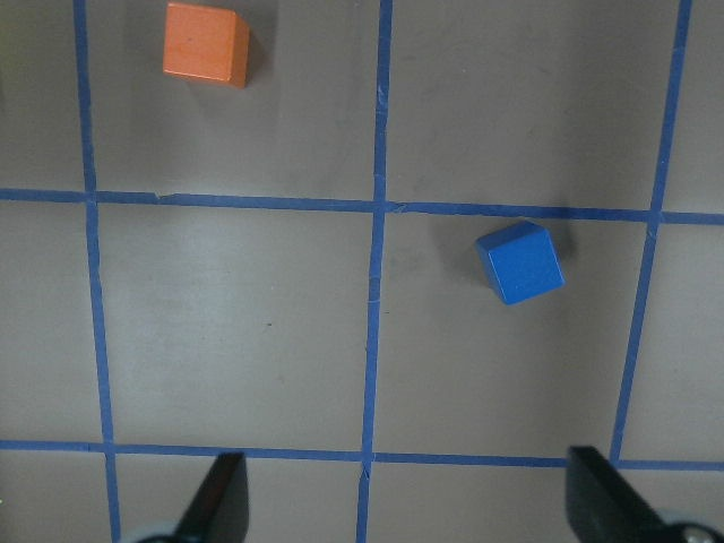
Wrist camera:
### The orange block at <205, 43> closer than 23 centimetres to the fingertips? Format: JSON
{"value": false}

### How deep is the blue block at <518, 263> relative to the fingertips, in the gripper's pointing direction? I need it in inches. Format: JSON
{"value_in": 10.0}

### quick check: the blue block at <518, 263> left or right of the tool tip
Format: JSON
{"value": "right"}

